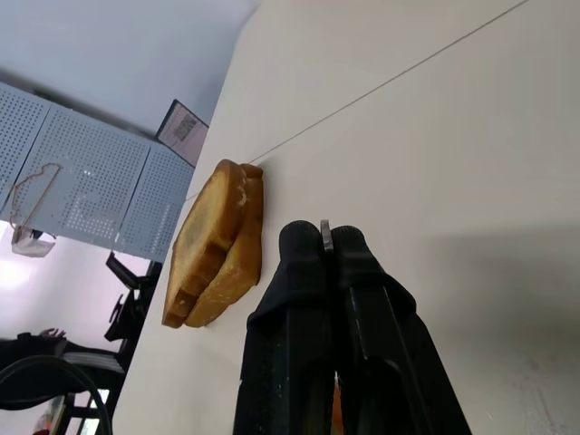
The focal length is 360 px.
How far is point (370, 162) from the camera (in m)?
0.186
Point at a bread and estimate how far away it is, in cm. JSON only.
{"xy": [206, 237], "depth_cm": 27.9}
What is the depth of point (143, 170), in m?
1.445
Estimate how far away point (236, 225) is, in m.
0.273
